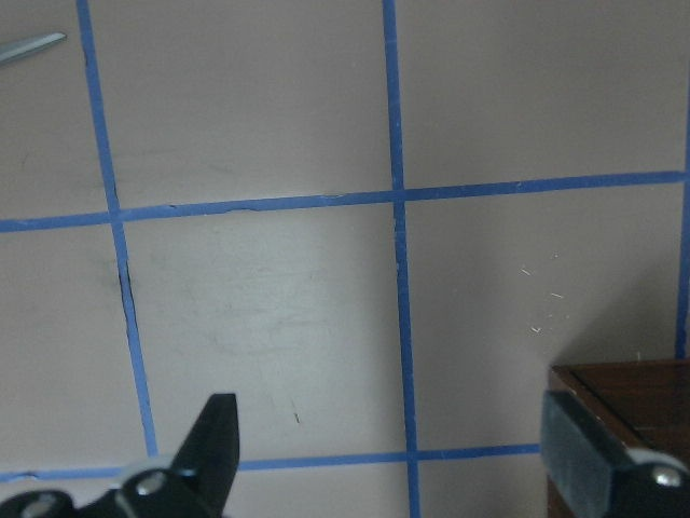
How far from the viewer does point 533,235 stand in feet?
1.370

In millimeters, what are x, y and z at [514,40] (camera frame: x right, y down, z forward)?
(131, -173, 397)

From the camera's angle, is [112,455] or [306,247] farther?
[112,455]

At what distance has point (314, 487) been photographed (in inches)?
17.89

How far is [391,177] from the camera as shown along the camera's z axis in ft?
1.345

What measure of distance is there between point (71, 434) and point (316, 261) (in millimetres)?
273

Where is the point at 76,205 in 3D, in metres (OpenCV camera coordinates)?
(-0.226, -0.043, 0.412)

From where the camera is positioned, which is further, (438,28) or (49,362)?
(49,362)

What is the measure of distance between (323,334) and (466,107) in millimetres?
223

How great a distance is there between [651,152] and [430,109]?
0.185 meters

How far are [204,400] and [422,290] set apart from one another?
0.706ft

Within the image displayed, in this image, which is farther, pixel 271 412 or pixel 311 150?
pixel 271 412

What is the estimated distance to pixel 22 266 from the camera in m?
0.420

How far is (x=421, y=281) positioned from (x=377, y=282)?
37 mm

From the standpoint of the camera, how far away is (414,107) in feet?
1.320

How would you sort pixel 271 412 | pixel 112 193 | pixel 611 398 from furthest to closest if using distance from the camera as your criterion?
pixel 271 412, pixel 112 193, pixel 611 398

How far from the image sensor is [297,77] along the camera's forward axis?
397mm

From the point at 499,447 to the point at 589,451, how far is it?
0.360 metres

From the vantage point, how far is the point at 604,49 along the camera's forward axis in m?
0.397

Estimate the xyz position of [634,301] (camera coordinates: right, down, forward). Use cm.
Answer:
(24.4, 3.7, 42.6)

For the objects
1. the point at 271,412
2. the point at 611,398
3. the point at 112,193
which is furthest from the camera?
the point at 271,412

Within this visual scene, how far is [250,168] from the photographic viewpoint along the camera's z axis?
40.8cm

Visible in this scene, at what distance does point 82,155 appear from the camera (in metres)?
0.405
